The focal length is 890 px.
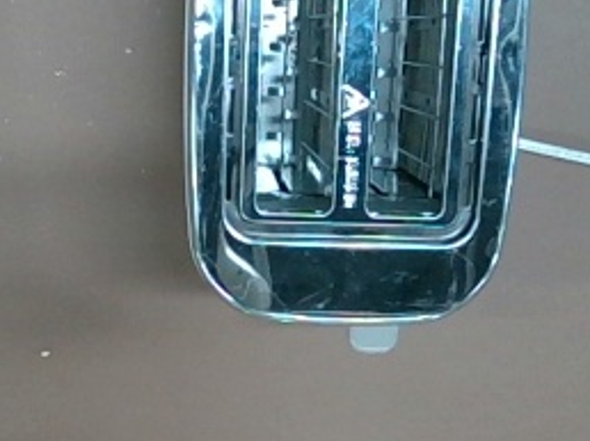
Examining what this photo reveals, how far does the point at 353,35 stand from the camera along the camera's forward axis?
403mm

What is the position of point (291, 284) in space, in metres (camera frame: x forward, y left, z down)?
(0.427, 0.003, 0.030)

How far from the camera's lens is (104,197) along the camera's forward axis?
58.8 centimetres

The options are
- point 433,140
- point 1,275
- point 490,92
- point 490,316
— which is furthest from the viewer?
point 490,316

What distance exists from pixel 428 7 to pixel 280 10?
8.1cm

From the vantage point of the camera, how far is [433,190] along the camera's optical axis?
45.3 cm

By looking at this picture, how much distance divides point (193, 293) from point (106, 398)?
0.10 metres

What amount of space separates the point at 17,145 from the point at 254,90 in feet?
0.78

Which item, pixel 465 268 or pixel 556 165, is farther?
pixel 556 165

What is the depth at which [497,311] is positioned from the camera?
2.067ft

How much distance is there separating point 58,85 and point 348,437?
0.32 m

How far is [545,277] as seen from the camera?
0.63 meters

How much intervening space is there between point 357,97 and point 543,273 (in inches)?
10.74

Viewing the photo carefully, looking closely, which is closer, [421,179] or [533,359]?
[421,179]

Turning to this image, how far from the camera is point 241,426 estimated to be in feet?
2.07

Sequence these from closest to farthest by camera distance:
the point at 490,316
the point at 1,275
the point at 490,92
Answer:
the point at 490,92, the point at 1,275, the point at 490,316

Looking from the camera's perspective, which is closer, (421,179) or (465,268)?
(465,268)

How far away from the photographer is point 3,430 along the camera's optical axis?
61.4cm

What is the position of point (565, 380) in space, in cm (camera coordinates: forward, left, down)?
(64.5, -18.7, 11.1)

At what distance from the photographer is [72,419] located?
61.7cm

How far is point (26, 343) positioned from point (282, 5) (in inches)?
11.62

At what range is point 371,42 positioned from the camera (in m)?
0.41

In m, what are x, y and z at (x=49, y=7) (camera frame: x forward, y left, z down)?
(0.559, 0.160, -0.139)
